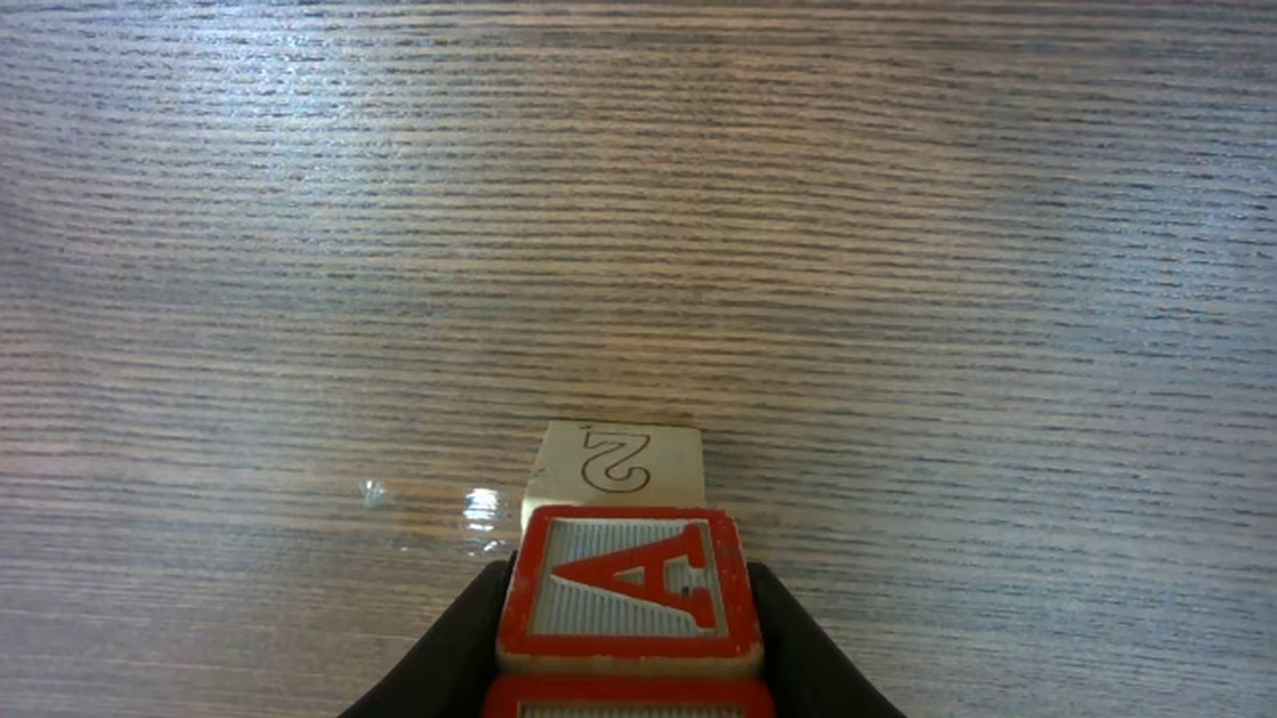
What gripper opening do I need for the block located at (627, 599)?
Close to 2.9 centimeters.
